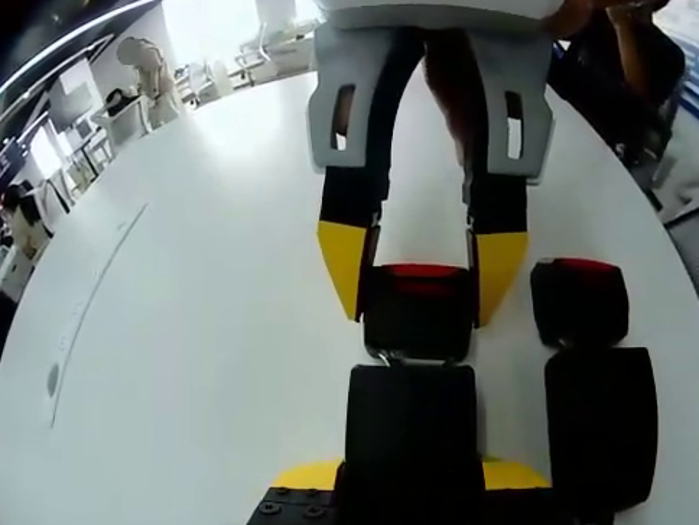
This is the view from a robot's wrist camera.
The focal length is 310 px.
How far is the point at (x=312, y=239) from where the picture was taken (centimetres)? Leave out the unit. 20.9
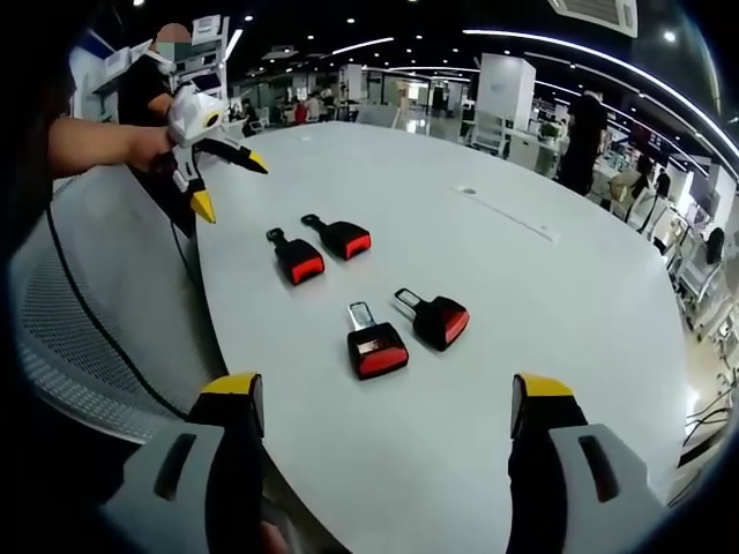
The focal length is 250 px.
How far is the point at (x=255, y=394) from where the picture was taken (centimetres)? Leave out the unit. 9.1
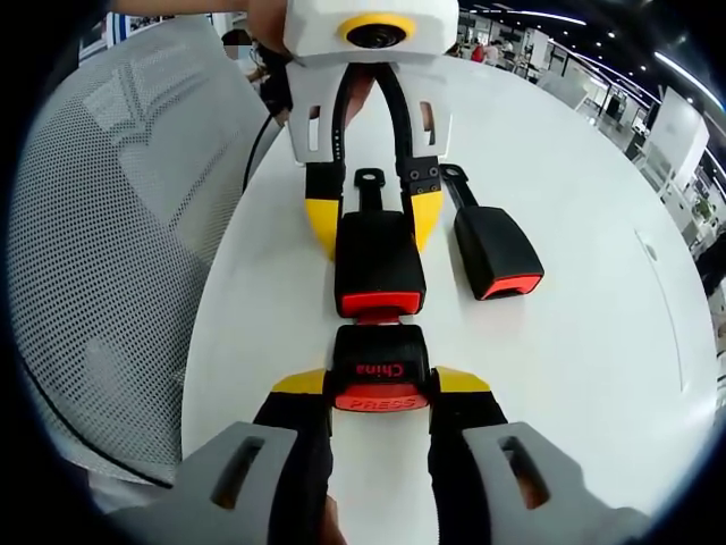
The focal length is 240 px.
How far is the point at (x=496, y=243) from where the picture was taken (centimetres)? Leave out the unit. 14.9
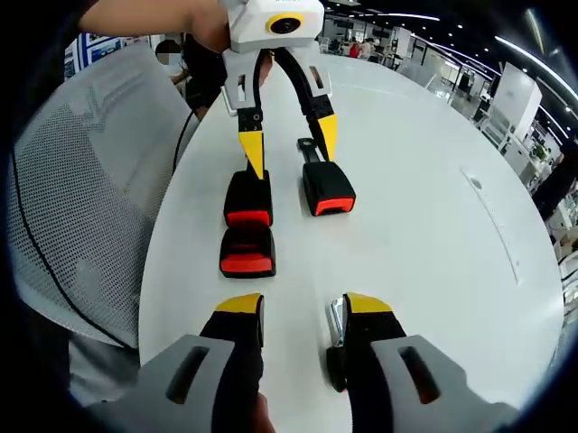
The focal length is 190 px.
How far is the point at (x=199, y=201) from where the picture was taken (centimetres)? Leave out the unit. 22.8
